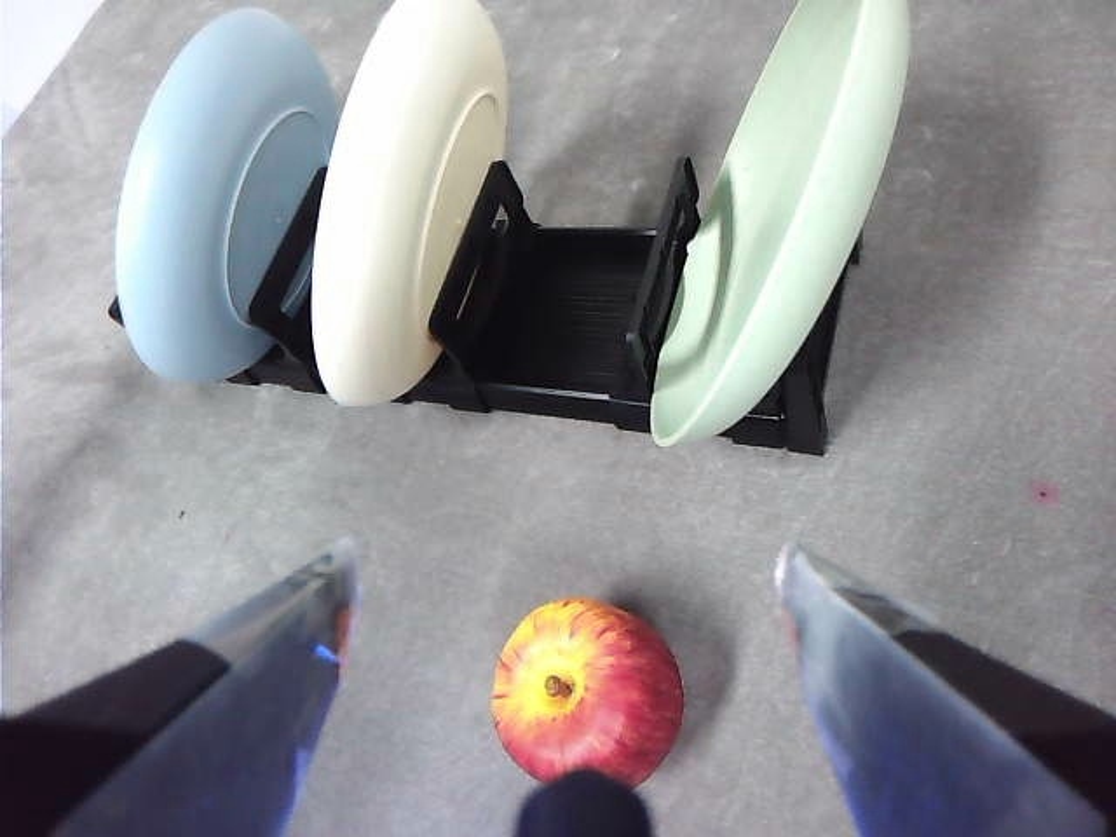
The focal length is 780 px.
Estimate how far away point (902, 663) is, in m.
0.10
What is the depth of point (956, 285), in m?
0.37
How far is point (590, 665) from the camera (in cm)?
28.1
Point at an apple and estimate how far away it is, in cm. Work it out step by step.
Position in the image: (590, 691)
Edges: (493, 685), (684, 696)
Size in pixels = √((684 − 493)² + (696 − 685)²) = 191 px
Actual size ≈ 7.2 cm
Depth = focal length × actual size ÷ size in pixels = 780 × 7.2 ÷ 191 = 29.4 cm
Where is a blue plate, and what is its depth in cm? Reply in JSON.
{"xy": [208, 192], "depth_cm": 35.3}
